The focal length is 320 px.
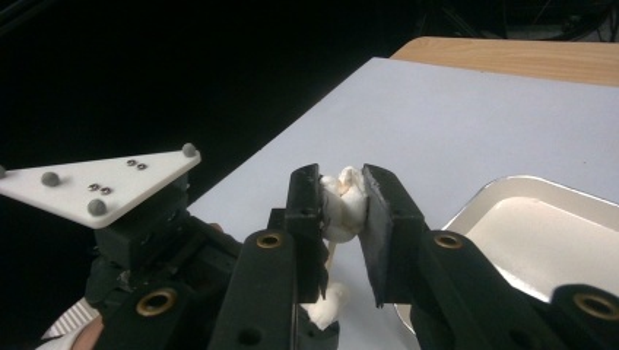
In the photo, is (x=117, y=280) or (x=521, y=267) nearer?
(x=117, y=280)

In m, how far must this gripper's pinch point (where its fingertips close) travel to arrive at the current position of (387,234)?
0.038

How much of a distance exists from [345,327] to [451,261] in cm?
20.7

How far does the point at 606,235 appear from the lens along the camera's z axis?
0.206m

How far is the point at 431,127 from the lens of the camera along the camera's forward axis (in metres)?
0.355

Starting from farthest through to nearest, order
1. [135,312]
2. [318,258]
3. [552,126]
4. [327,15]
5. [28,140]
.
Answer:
[327,15] → [28,140] → [552,126] → [318,258] → [135,312]

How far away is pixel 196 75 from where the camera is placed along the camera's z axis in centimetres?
91.9

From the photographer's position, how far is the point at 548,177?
0.830 feet

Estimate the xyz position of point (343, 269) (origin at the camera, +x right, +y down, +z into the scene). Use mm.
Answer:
(31, 84, 280)

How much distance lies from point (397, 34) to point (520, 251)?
1.251 metres

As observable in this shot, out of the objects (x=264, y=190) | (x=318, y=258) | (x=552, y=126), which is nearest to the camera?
(x=318, y=258)

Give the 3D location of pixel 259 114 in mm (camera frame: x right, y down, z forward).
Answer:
(-165, -200, 1054)

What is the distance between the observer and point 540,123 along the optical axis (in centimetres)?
29.2

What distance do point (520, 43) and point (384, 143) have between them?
0.794ft

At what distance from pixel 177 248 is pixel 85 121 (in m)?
0.838

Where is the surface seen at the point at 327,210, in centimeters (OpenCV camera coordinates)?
(0.5, 1.1, 9.3)

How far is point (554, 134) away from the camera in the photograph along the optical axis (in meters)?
0.278

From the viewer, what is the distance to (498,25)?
1.284 m

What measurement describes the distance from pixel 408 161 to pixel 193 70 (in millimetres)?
777

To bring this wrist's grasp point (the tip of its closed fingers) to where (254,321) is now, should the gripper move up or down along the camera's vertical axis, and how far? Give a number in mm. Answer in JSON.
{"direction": "down", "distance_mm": 17}

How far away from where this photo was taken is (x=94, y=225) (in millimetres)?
125

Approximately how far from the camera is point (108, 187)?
140mm

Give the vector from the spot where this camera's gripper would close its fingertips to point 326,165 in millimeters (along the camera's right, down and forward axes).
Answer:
(13, -18, 282)

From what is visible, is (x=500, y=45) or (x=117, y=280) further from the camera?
(x=500, y=45)

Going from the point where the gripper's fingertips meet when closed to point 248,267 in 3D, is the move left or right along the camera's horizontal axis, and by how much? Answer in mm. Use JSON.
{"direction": "left", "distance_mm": 21}

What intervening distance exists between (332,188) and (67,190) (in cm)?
11.9

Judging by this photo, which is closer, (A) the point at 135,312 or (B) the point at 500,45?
(A) the point at 135,312
